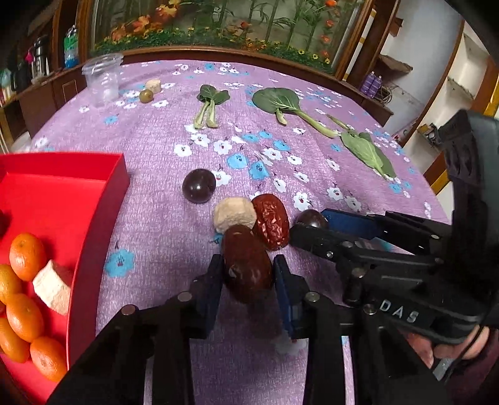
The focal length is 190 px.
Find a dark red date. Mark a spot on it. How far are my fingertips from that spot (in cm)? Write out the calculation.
Where the fingertips would meet: at (248, 259), depth ≈ 13.1 cm
Dark red date: at (271, 226), depth ≈ 13.5 cm
Ahead = object depth − fingertip depth = 13.5 − 13.1 = 0.4 cm
Right of the fingertips ≈ 1.6 cm
Down from the fingertips ≈ -2.3 cm
Straight-line distance = √(ahead² + right² + down²) = √(0.4² + 1.6² + (-2.3)²) = 2.8 cm
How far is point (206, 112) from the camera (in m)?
0.240
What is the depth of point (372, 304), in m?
0.066
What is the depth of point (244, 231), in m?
0.124
